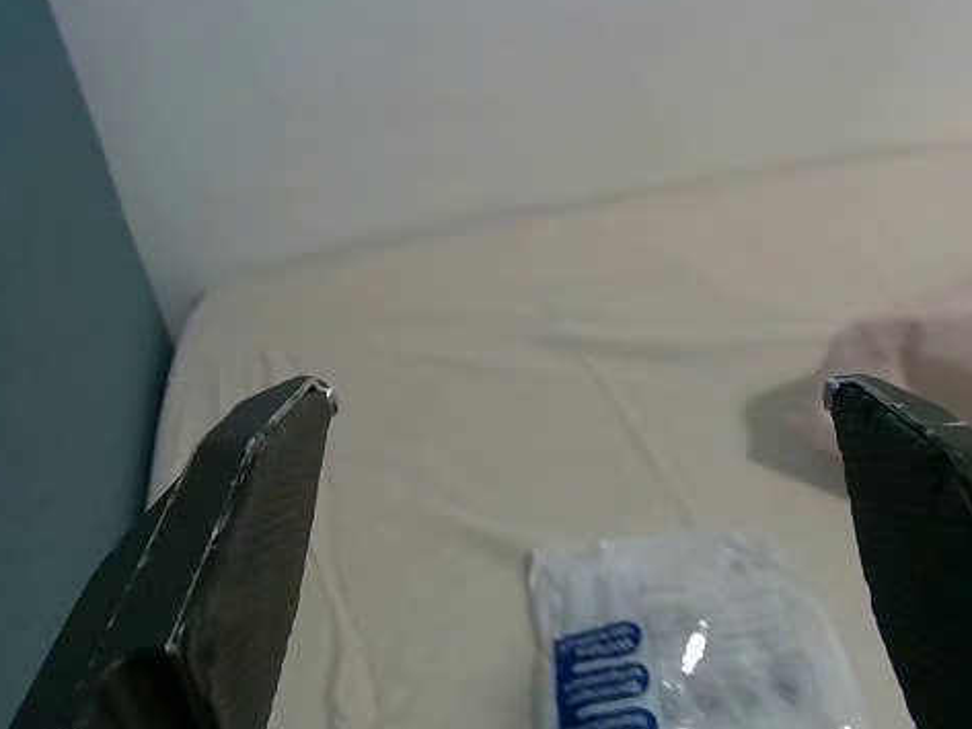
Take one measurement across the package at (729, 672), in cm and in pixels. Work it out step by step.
True size ≈ 17.8 cm
Edge pixels: (539, 672), (849, 672)
Size in pixels = 849 - 539 = 310 px
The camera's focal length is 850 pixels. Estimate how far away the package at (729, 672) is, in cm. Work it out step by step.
Depth = focal length * true size / size in pixels = 850 * 17.8 / 310 = 48.8 cm
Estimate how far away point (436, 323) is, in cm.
79.4
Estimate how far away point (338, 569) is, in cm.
58.7
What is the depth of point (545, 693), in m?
0.499
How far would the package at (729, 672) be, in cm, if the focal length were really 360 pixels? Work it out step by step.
Depth = focal length * true size / size in pixels = 360 * 17.8 / 310 = 20.7 cm
